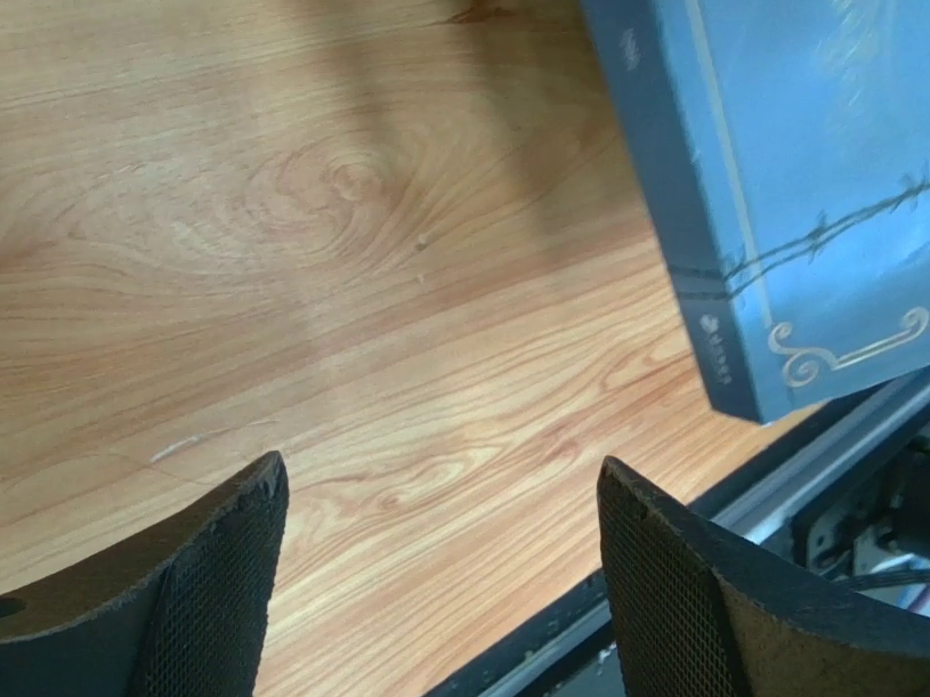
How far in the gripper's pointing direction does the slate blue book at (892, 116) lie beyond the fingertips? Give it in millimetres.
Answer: About 61 mm
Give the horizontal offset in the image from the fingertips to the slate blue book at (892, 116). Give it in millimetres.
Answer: 94 mm to the right
